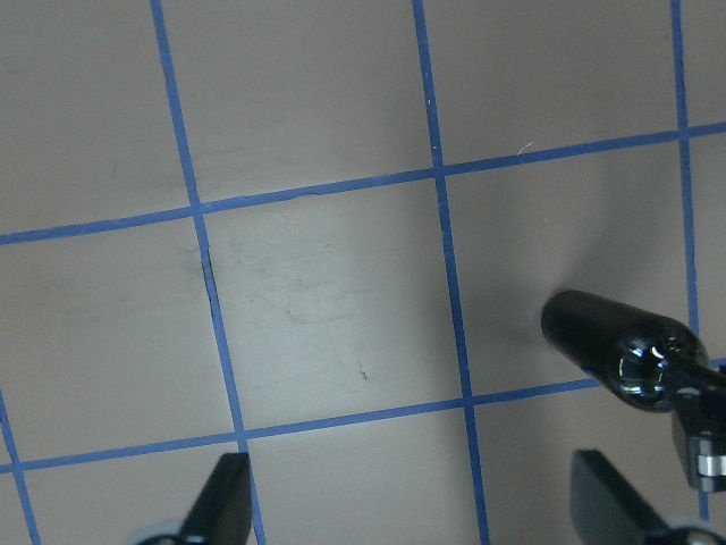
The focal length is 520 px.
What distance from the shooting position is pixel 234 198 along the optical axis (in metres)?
0.514

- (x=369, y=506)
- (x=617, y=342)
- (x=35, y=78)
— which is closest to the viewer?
(x=617, y=342)

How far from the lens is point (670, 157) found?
0.513 metres

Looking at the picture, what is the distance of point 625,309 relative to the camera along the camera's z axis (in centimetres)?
43.3

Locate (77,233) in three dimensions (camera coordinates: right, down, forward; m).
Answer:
(-0.286, -0.038, 0.516)

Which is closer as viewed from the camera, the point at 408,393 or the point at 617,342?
the point at 617,342

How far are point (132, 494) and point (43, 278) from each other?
24.4 centimetres

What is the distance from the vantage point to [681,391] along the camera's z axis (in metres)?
0.343

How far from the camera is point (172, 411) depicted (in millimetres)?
545

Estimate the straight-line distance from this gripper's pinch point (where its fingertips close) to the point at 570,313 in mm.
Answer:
368

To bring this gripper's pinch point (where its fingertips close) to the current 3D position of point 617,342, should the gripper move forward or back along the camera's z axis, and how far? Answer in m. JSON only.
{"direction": "forward", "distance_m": 0.235}

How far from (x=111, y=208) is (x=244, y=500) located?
44.9cm

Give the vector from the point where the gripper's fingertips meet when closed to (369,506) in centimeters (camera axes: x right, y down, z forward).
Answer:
(-1.0, 19.4, 40.3)

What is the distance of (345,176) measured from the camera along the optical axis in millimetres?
512

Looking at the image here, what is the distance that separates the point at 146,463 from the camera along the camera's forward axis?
55.3 cm

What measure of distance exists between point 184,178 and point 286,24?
0.575 ft

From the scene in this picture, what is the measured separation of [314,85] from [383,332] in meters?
0.250

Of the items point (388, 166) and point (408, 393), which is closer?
point (388, 166)

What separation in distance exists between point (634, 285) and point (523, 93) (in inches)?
8.77

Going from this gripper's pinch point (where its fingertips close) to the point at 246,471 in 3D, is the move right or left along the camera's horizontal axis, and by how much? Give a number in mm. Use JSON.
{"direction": "left", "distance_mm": 45}

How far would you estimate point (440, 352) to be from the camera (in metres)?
0.540

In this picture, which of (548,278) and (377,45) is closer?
(377,45)

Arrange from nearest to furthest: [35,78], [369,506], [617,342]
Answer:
[617,342] → [35,78] → [369,506]

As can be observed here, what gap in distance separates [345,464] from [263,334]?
0.540 feet

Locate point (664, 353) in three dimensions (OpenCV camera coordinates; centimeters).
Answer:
(21.0, 5.8, 37.2)

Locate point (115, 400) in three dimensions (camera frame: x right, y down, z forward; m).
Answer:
(-0.261, 0.133, 0.542)

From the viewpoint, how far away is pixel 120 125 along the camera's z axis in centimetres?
50.2
